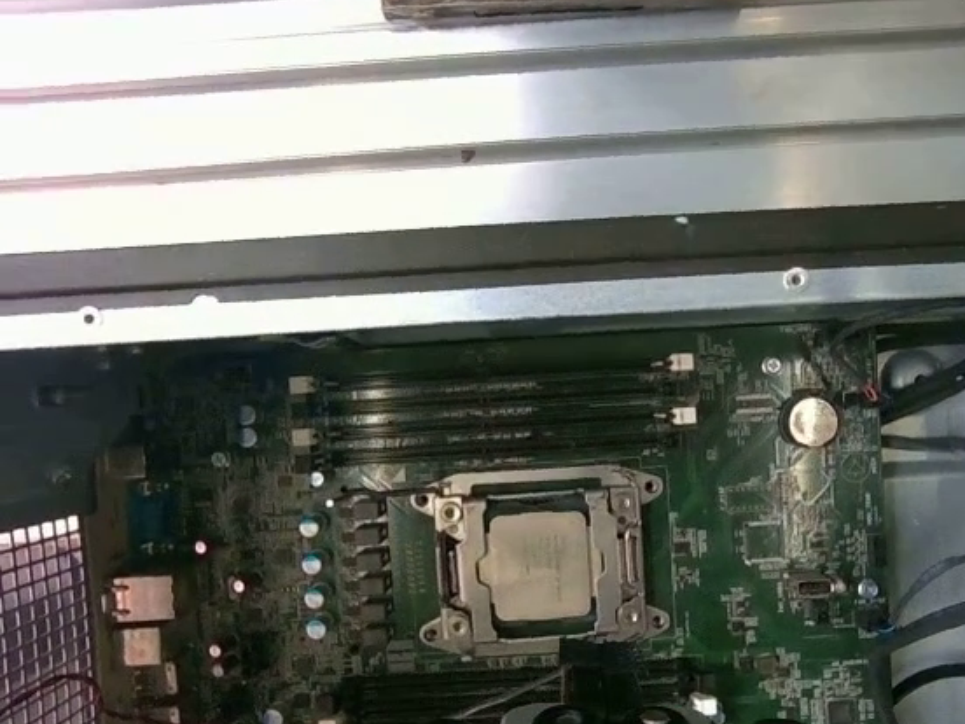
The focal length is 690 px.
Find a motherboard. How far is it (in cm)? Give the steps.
Position in the image: (374, 532)
Edge pixels: (111, 585), (881, 537)
Size in pixels = √((881 - 111)² + (585 - 537)²) = 771 px
Physical size ≈ 30.4 cm
Depth = focal length · physical size / size in pixels = 690 · 30.4 / 771 = 27.2 cm
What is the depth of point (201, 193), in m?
0.309
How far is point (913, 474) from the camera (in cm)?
30.3
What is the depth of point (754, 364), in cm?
28.7
